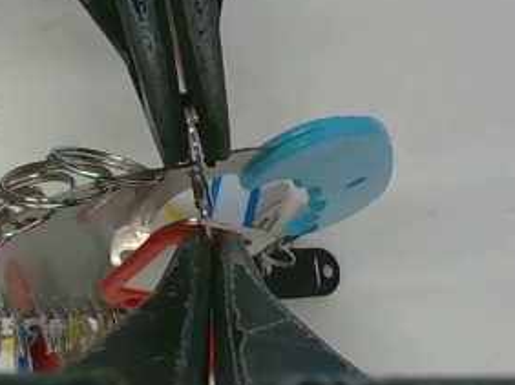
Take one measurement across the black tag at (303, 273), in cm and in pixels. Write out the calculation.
Actual size ≈ 2.1 cm
Edge pixels: (303, 249), (303, 296)
Size in the image = 296 - 249 = 47 px
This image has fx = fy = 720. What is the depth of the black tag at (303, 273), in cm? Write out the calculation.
Distance = focal length × actual size / size in the image = 720 × 2.1 / 47 = 32.2 cm
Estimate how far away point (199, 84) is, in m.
0.130
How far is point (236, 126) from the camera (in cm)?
34.7
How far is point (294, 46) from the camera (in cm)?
37.3
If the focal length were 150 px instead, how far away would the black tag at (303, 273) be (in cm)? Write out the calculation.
Distance = focal length × actual size / size in the image = 150 × 2.1 / 47 = 6.7 cm
